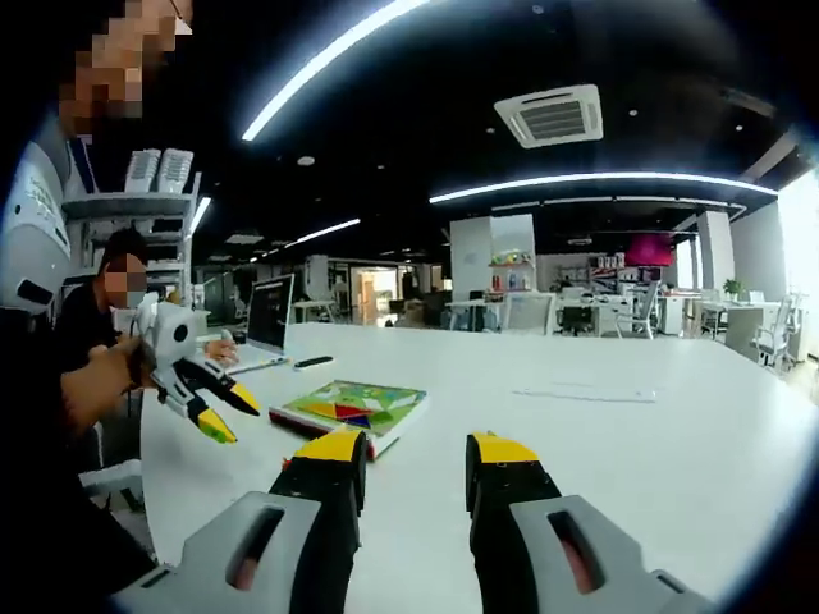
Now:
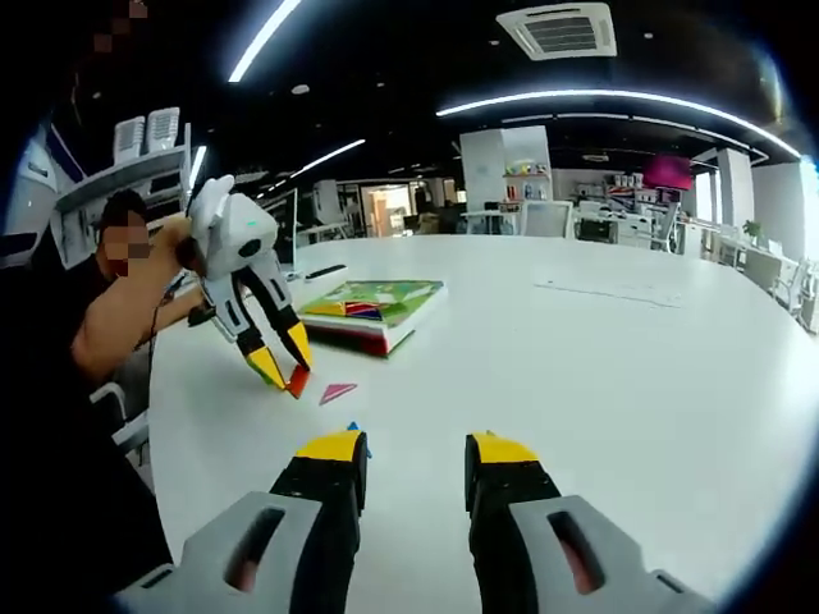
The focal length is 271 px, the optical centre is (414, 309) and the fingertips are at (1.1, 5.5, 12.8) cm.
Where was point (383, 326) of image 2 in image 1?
[371, 435]
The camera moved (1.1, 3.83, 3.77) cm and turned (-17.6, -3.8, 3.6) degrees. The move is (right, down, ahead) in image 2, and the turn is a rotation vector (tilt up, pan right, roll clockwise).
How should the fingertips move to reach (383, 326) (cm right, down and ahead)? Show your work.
Match in image 1: (371, 435)
Lens distortion: too large to triangulate
Depth ≈ 29.2 cm
Right of the camera = (x − centre x) × depth ÷ focal length = (383 − 414) × 29.2 ÷ 271 = -3.3 cm
Down from the camera = (y − centre y) × depth ÷ focal length = (326 − 309) × 29.2 ÷ 271 = 1.8 cm
Offset = (right, down, depth) − fingertips = (-3.3, 1.8, 29.2) − (1.1, 5.5, 12.8) = (-4.4, -3.7, 16.4) cm
If I closed now, would that point be between the fingertips? no
